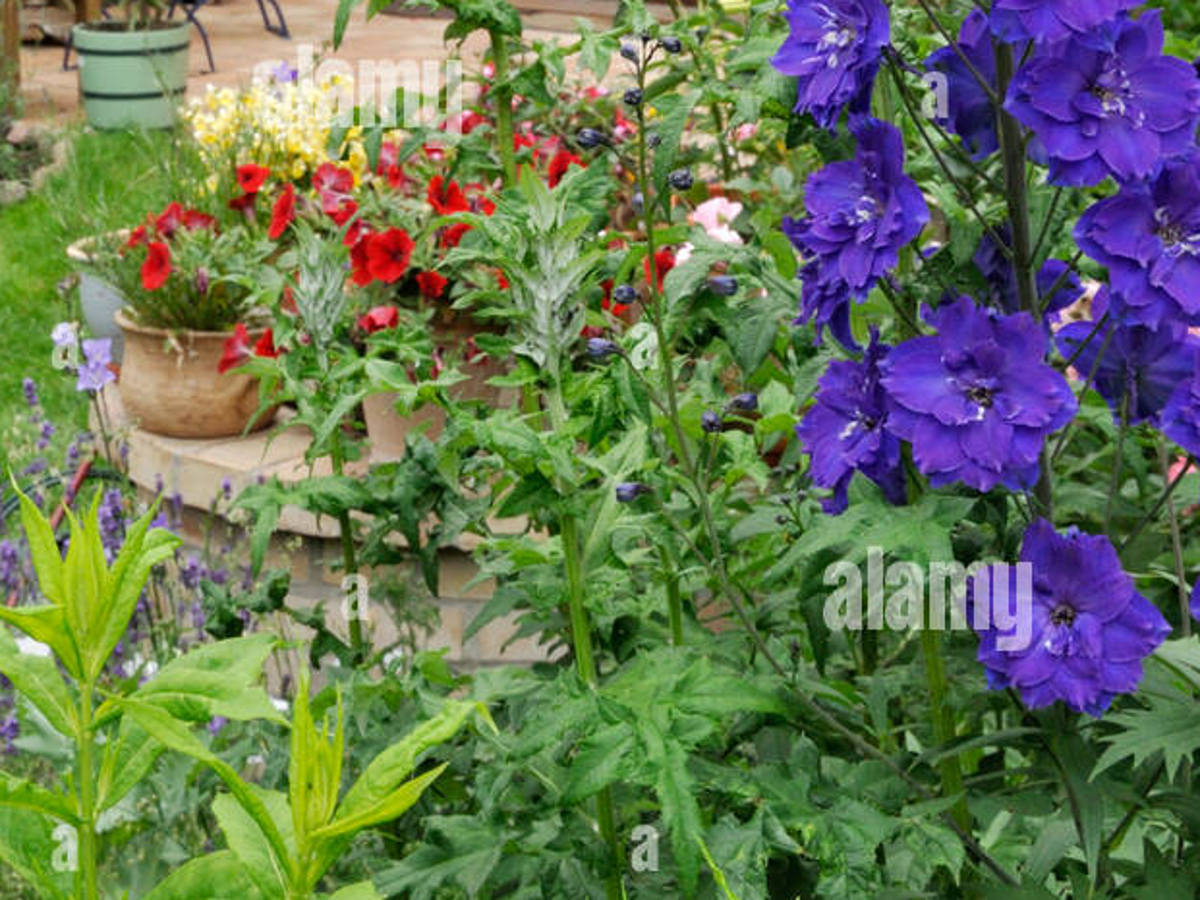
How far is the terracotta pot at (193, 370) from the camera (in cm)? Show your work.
Edges: (114, 386), (275, 413)
Actual size ~ 31.4 cm
Apparent size = sqrt((275 - 114)**2 + (413 - 386)**2) = 163 px
Focal length ~ 2150 px
Distance = focal length * actual size / apparent size = 2150 * 31.4 / 163 = 414.2 cm
